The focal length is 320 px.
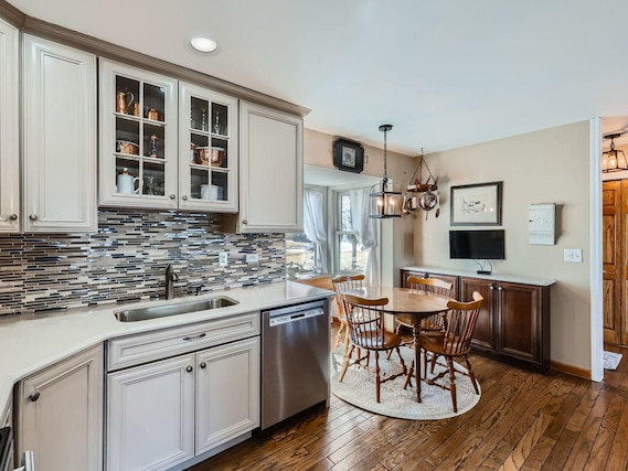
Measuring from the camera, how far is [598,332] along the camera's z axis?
121 inches

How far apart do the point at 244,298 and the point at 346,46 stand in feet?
5.77

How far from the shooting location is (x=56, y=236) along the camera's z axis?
1.89 metres

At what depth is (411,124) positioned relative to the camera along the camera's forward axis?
10.4ft

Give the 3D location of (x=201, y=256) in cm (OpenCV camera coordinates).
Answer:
(-89, 17, 249)

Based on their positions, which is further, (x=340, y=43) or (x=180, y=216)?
(x=180, y=216)

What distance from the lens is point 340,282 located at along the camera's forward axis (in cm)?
360

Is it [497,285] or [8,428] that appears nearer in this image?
[8,428]

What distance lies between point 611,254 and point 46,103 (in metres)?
5.61

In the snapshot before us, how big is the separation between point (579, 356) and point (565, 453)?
1.48m

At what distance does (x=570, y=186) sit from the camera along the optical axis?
10.5 ft

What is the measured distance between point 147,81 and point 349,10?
1305 mm

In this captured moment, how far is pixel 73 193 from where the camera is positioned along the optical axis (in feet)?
5.66

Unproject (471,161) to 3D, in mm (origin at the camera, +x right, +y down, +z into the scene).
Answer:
(1936, -908, 3934)

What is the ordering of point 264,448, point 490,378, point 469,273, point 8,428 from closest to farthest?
point 8,428
point 264,448
point 490,378
point 469,273

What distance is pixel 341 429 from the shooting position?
2272mm

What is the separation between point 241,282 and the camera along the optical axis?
8.91 feet

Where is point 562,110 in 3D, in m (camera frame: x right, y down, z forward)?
(2.21, -1.11, 2.87)

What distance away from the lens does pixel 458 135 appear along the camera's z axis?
3548mm

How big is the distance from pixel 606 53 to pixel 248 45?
84.5 inches

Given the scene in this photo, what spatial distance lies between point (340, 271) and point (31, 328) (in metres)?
4.02

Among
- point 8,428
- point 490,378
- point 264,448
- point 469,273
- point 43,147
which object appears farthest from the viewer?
point 469,273

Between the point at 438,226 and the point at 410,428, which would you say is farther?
the point at 438,226
